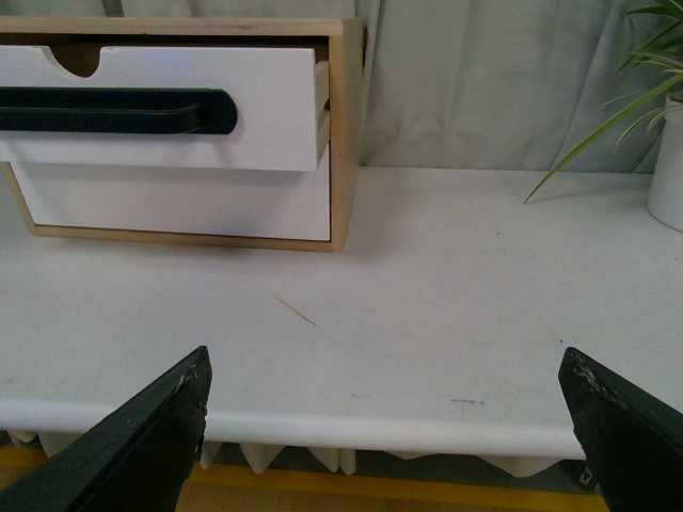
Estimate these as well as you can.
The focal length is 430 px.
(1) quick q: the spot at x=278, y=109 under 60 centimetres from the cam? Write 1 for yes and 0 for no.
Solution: 1
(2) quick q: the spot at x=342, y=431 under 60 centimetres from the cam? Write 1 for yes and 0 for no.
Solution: 1
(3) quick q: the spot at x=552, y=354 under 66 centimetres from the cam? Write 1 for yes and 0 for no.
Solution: 1
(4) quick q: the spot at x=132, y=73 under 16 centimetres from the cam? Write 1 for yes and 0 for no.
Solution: 0
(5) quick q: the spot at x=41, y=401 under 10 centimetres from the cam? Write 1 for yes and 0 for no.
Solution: 0
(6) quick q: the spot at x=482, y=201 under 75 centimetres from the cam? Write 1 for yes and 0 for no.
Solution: 1
